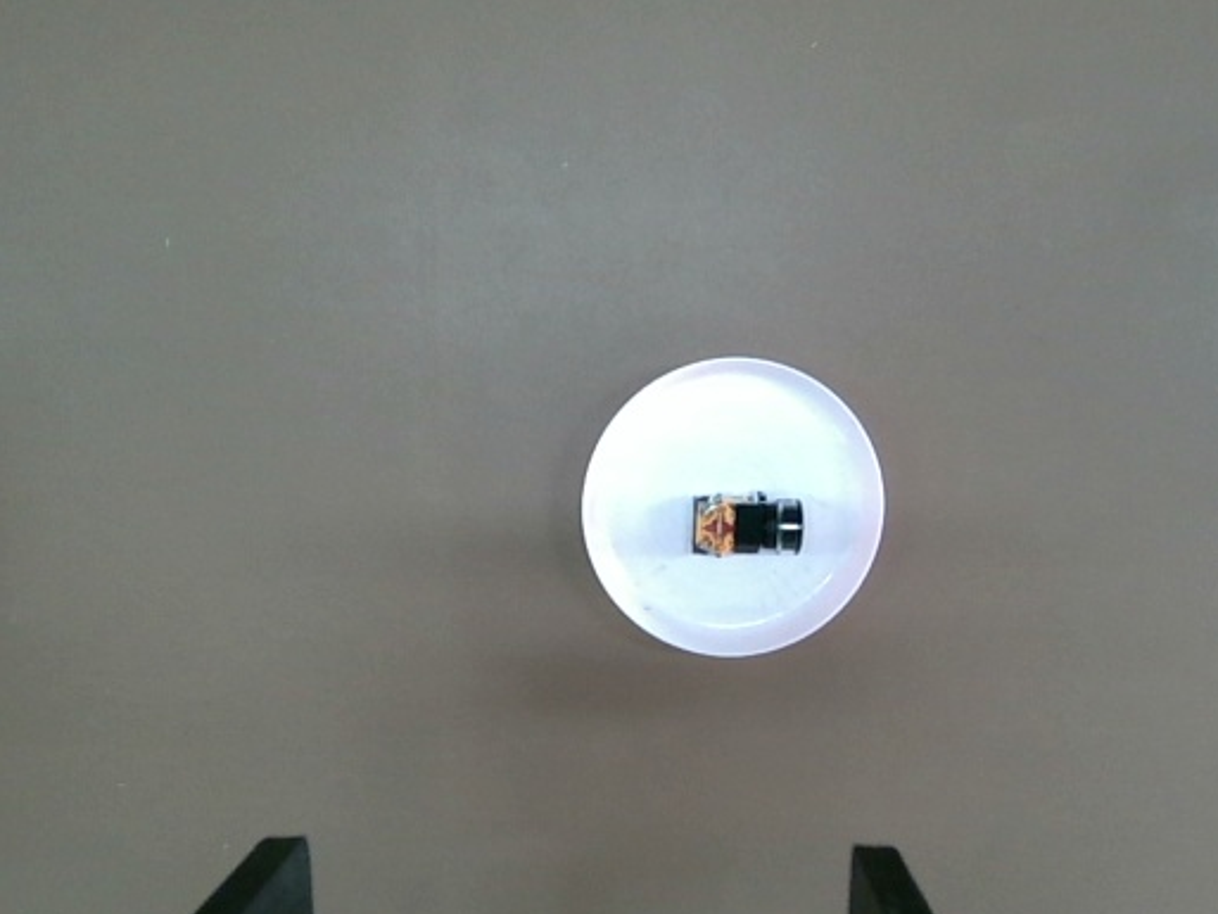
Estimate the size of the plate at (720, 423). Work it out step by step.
Physical size ≈ 18.6 cm
Opposite edges: (582, 508), (884, 508)
Size in pixels = 884 − 582 = 302 px
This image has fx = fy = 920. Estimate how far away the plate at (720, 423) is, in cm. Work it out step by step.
Distance from the camera = focal length × physical size / size in pixels = 920 × 18.6 / 302 = 56.7 cm
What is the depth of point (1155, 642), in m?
0.60
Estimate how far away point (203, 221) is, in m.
0.54
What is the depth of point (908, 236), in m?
0.55
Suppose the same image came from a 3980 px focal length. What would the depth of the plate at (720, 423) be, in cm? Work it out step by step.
Distance from the camera = focal length × physical size / size in pixels = 3980 × 18.6 / 302 = 245.1 cm
